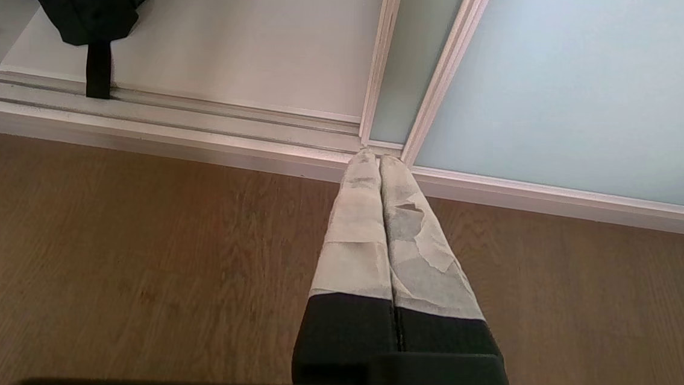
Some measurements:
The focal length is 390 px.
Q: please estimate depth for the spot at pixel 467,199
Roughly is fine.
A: About 76 centimetres.
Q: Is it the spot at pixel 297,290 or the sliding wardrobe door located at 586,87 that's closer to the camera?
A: The sliding wardrobe door located at 586,87.
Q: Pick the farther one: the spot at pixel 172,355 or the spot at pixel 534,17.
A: The spot at pixel 172,355.
